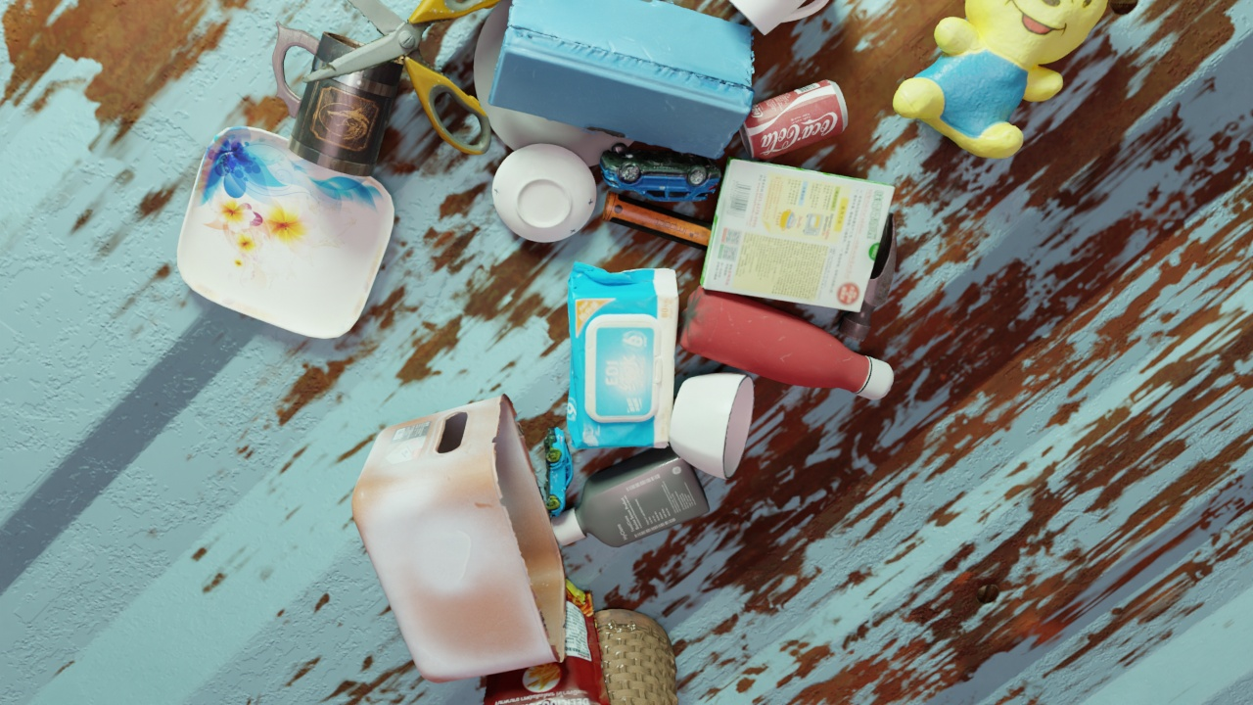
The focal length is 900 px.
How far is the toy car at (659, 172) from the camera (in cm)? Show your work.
Edges: (599, 161), (718, 185)
Actual size across the view ≈ 11.9 cm
Size in pixels = √((718 − 599)² + (185 − 161)²) = 121 px
Distance from the camera = focal length × actual size ÷ size in pixels = 900 × 11.9 ÷ 121 = 88.5 cm
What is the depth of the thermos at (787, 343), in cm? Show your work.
Edges: (685, 313), (892, 384)
Actual size across the view ≈ 23.3 cm
Size in pixels = √((892 − 685)² + (384 − 313)²) = 219 px
Distance from the camera = focal length × actual size ÷ size in pixels = 900 × 23.3 ÷ 219 = 95.8 cm
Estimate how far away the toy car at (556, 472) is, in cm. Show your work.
Edges: (554, 427), (557, 516)
Actual size across the view ≈ 10.0 cm
Size in pixels = √((557 − 554)² + (516 − 427)²) = 89 px
Distance from the camera = focal length × actual size ÷ size in pixels = 900 × 10.0 ÷ 89 = 101.1 cm
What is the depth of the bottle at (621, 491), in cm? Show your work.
Edges: (553, 529), (696, 474)
Actual size across the view ≈ 17.5 cm
Size in pixels = √((696 − 553)² + (529 − 474)²) = 153 px
Distance from the camera = focal length × actual size ÷ size in pixels = 900 × 17.5 ÷ 153 = 102.9 cm
